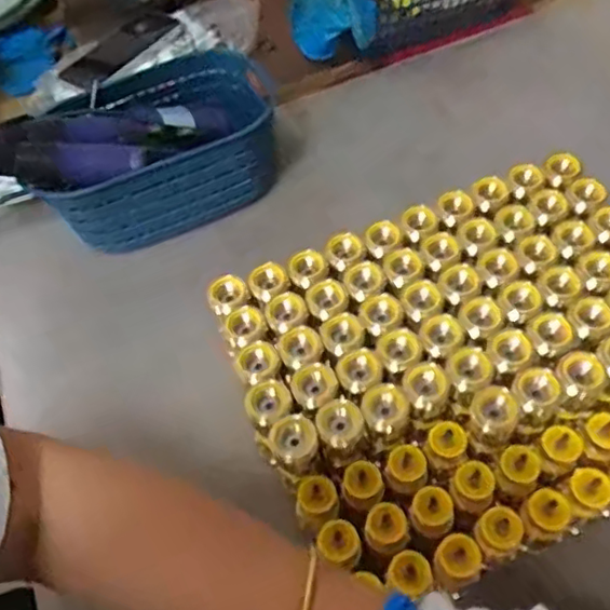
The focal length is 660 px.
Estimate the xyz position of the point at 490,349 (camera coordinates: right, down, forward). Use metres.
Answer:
(0.129, 0.031, 0.460)

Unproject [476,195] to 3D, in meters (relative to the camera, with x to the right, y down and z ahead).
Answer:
(0.137, -0.087, 0.525)

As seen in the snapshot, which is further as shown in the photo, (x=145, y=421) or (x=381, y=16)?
(x=381, y=16)

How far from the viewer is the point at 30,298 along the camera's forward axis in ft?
2.17

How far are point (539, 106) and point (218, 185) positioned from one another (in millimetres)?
395

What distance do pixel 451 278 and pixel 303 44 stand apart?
345 mm

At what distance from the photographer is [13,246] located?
0.63m

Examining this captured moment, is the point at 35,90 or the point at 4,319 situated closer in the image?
the point at 4,319

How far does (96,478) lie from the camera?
33.5 centimetres

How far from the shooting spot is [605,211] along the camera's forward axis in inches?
19.82

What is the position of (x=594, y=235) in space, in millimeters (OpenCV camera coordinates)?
(217, -52, 496)

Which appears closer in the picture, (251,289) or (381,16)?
(251,289)

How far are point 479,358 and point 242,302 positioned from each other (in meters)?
0.17

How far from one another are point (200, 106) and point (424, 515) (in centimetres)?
43.7

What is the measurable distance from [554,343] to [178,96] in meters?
0.42

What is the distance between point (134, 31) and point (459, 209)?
1.712ft

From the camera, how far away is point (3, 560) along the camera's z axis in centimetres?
31.4

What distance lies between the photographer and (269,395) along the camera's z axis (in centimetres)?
45.0

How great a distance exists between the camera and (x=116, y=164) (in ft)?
1.81

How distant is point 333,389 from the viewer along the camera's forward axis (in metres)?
0.45

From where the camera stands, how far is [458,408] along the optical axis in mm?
481

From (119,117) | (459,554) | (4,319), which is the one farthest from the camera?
(4,319)

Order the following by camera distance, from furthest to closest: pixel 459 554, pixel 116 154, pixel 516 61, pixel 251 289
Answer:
pixel 516 61
pixel 116 154
pixel 251 289
pixel 459 554
